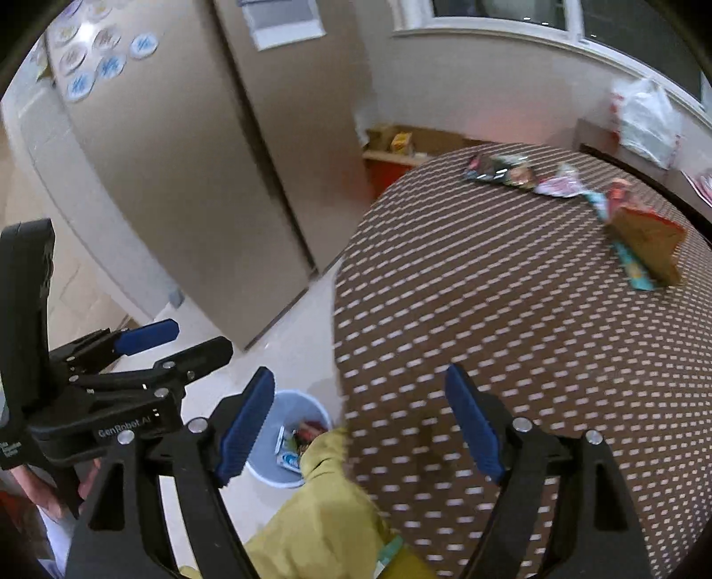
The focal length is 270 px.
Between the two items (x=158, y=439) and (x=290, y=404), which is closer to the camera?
(x=158, y=439)

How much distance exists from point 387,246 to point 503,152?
25.7cm

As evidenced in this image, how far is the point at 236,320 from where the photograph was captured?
3.033ft

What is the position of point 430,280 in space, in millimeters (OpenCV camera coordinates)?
(53, -14, 197)

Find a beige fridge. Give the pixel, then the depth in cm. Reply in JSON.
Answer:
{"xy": [214, 156], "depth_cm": 60.8}

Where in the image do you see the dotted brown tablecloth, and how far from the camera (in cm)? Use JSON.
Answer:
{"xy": [512, 312], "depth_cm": 16.6}

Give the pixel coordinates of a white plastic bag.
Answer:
(645, 120)

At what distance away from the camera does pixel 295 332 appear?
1049mm

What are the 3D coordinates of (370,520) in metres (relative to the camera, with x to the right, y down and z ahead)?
(0.016, 0.278, 0.263)

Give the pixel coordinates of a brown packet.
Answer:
[645,241]

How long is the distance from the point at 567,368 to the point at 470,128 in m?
1.272

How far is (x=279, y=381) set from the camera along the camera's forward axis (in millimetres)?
929

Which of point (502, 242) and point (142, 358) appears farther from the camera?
point (142, 358)

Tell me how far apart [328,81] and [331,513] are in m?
1.156

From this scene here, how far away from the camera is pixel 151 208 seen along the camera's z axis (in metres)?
0.532

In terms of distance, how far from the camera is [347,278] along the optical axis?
213mm

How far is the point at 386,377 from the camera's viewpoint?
0.521 ft

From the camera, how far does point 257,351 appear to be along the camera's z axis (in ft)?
3.365

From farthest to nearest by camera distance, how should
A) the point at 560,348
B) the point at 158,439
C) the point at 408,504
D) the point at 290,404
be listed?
the point at 290,404 → the point at 560,348 → the point at 408,504 → the point at 158,439

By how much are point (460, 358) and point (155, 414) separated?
0.163 metres

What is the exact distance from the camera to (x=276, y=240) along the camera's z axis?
932mm
